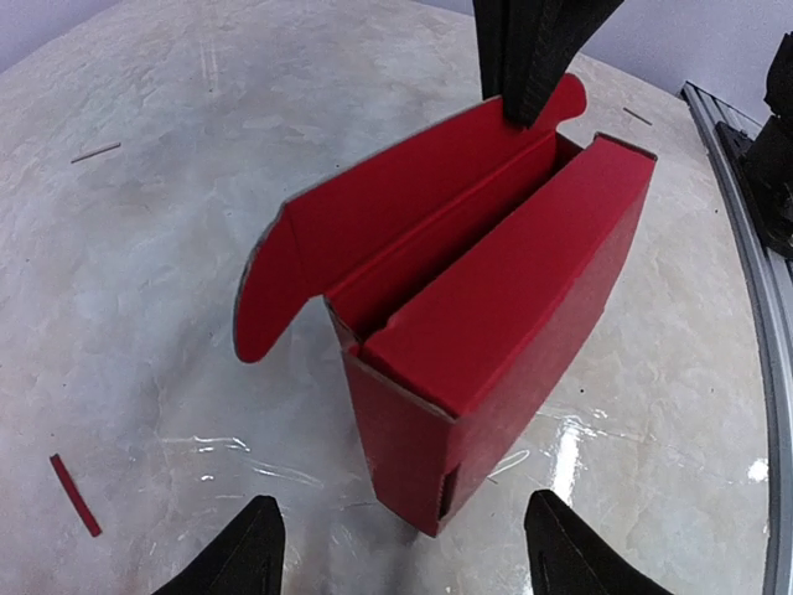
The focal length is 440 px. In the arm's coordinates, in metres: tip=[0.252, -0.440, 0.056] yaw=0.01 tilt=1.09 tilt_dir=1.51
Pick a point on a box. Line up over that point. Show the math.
Box: pixel (455, 353)
Where the gripper would land: (386, 533)
Gap right in the image ≈ 0.005 m
Gap up in the image ≈ 0.024 m
Image right, in the arm's axes = (cos(yaw), sin(yaw)) = (cos(0.01), sin(0.01)) = (1.000, 0.010)
Image up, in the arm's axes = (-sin(yaw), cos(yaw)) = (-0.010, 1.000)
Move = gap right × image right + gap up × image up = 0.005 × (1.000, 0.010) + 0.024 × (-0.010, 1.000) = (0.005, 0.024) m
New position = tip + move = (0.252, -0.440) + (0.005, 0.024) = (0.257, -0.416) m
Distance to move = √(0.005² + 0.024²) = 0.025 m
Lined up to begin with (within 0.02 m)? 0.025 ≥ 0.02, so no
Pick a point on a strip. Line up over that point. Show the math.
Strip: pixel (67, 482)
Where the gripper would land: (386, 533)
Gap right in the image ≈ -0.119 m
Gap up in the image ≈ 0.003 m
Image right, in the arm's axes = (cos(yaw), sin(yaw)) = (cos(0.01), sin(0.01)) = (1.000, 0.010)
Image up, in the arm's axes = (-sin(yaw), cos(yaw)) = (-0.010, 1.000)
Move = gap right × image right + gap up × image up = -0.119 × (1.000, 0.010) + 0.003 × (-0.010, 1.000) = (-0.119, 0.002) m
New position = tip + move = (0.252, -0.440) + (-0.119, 0.002) = (0.133, -0.438) m
Distance to move = √((-0.119)² + 0.002²) = 0.119 m
Lined up to begin with (within 0.02 m)? 0.119 ≥ 0.02, so no
